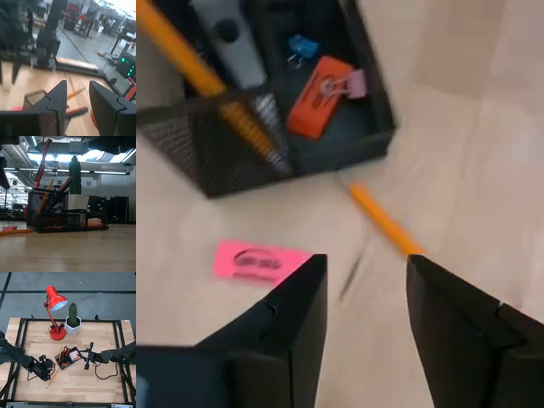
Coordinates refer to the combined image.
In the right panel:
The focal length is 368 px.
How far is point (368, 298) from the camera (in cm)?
19.7
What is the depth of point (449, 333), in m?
0.075
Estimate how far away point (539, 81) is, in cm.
23.0
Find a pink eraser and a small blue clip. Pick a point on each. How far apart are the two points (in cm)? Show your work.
Pink eraser: at (259, 263), depth ≈ 19.7 cm
Small blue clip: at (302, 50), depth ≈ 22.7 cm
Offset in the image plane ≈ 12.9 cm
Depth offset = 22.7 − 19.7 = 3.0 cm
Distance = √(offset in the image plane² + depth offset²) = √(12.9² + 3.0²) = 13.2 cm
